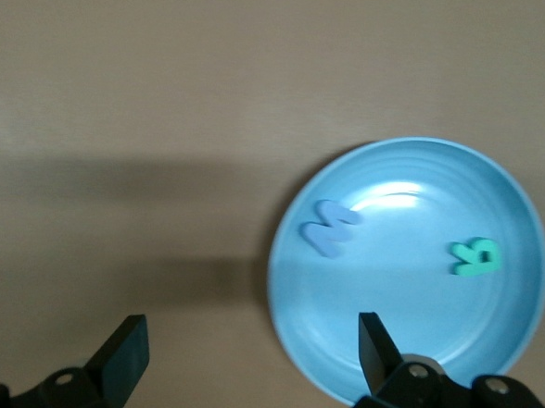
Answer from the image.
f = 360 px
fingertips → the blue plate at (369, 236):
129 millimetres
